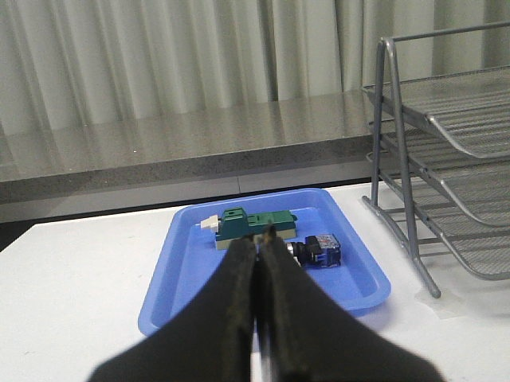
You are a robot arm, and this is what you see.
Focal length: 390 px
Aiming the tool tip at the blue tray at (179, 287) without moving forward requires 4 inches left and 9 inches down.
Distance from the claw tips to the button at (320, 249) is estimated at 15 inches.
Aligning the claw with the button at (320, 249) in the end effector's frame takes 3 inches right and 7 inches down.
